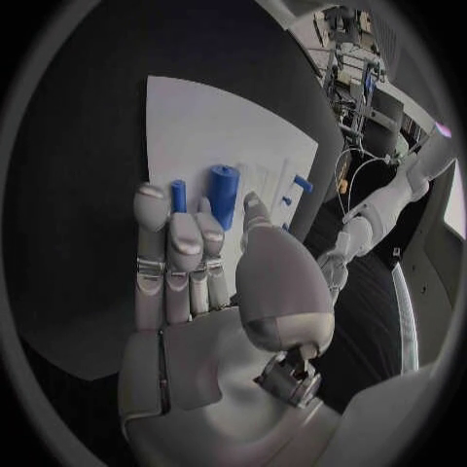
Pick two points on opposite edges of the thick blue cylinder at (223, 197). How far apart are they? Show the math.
Physical size ≈ 3.1 cm
Endpoints: (208, 196), (235, 199)
Size in the image = sqrt((235 - 208)^2 + (199 - 196)^2) = 27 px
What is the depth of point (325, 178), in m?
0.47
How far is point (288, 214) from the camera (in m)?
0.36
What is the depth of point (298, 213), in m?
0.42
